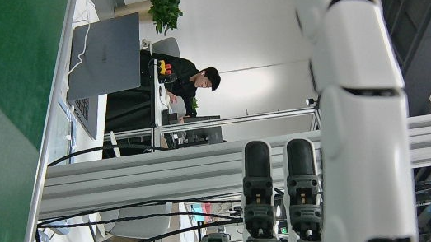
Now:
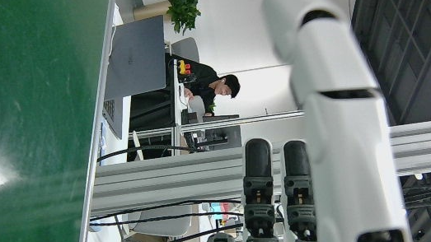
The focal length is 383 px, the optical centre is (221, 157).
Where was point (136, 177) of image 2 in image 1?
[98, 177]
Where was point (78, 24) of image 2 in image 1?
[28, 14]
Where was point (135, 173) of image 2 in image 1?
[98, 173]
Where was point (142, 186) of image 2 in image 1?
[104, 186]
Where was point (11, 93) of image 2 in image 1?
out of view
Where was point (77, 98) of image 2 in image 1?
[24, 92]
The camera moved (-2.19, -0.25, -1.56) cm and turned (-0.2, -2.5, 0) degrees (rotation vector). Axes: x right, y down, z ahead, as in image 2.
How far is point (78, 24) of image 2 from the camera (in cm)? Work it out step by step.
Same point in image 1: (28, 14)
Lens distortion: small
With the camera's turn undone = (28, 14) rotated by (0.2, 2.5, 0) degrees = (48, 15)
Parallax in x = 48 - 78 = -30 px
Pixels from centre = 48 - 221 = -173 px
Depth = (focal length · move right - pixels from centre · move ahead) / parallax = (383 · (-2.19) - (-173) · (-1.56)) / (-30) = (-838.77 - 269.88) / (-30) = -1108.65 / (-30) = 37.0 cm
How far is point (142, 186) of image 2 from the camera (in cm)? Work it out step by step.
Same point in image 1: (104, 186)
Lens distortion: small
With the camera's turn undone = (104, 186) rotated by (0.2, 2.5, 0) degrees = (122, 184)
Parallax in x = 122 - 142 = -20 px
Pixels from centre = 122 - 221 = -99 px
Depth = (focal length · move right - pixels from centre · move ahead) / parallax = (383 · (-2.19) - (-99) · (-1.56)) / (-20) = (-838.77 - 154.44) / (-20) = -993.21 / (-20) = 49.7 cm
